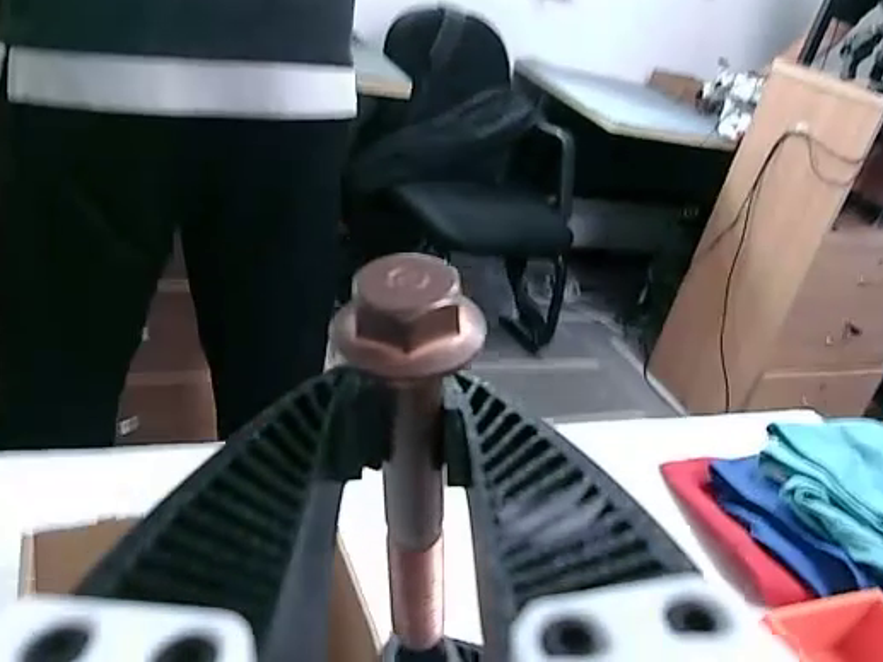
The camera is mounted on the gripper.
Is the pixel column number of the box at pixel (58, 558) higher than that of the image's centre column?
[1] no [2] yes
[1]
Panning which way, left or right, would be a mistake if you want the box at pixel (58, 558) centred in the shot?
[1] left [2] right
[2]
